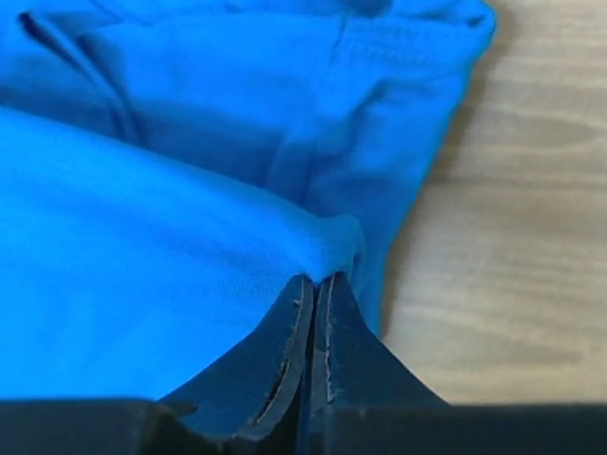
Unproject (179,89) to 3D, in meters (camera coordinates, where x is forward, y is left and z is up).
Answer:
(0.220, 0.043, 0.048)

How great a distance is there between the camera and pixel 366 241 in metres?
0.205

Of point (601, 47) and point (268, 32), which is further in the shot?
point (268, 32)

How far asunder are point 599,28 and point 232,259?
0.413 ft

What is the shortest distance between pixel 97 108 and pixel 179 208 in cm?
6.5

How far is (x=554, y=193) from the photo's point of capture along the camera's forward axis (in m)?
0.188

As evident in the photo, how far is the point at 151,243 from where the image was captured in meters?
0.210

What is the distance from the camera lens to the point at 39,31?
23.7 centimetres

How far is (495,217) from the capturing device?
0.197m

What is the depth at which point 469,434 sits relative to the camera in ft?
0.107

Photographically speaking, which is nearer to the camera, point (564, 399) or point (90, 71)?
point (564, 399)

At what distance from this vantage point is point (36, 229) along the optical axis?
0.746 ft

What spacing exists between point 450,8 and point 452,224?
6.7cm

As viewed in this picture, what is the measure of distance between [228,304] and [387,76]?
0.290 ft

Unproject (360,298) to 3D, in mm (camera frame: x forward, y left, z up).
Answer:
(212, -19, -23)

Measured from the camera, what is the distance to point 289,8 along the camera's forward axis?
19.9 cm

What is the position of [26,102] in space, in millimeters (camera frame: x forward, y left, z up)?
(244, 104, 47)

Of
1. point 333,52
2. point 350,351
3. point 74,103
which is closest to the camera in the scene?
point 350,351

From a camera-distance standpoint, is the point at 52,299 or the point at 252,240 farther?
the point at 52,299

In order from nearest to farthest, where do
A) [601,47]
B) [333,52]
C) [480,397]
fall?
1. [601,47]
2. [333,52]
3. [480,397]

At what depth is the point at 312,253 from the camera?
0.525 feet

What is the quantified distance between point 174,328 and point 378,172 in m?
0.091

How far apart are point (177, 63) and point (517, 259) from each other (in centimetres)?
13.0
